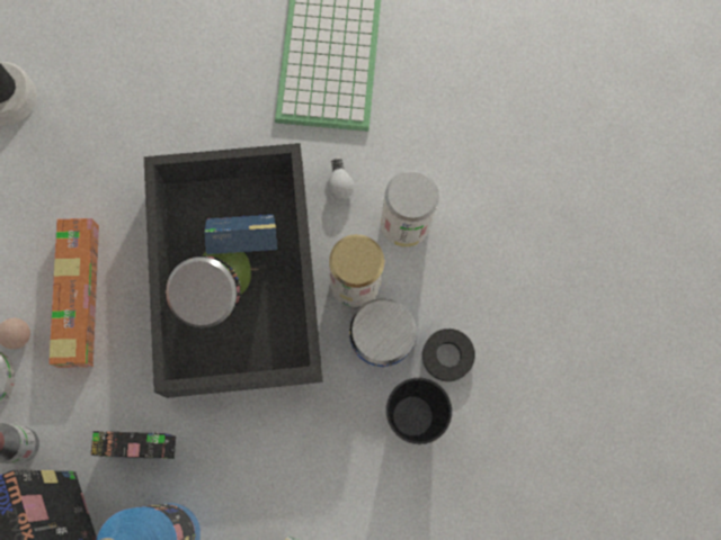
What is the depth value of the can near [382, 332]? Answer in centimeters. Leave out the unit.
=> 106.2
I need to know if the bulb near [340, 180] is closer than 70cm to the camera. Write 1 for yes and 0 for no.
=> 0
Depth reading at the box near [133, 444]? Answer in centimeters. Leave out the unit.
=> 98.8
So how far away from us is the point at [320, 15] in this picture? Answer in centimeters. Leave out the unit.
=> 119.1
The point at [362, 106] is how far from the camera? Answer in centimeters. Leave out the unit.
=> 115.6
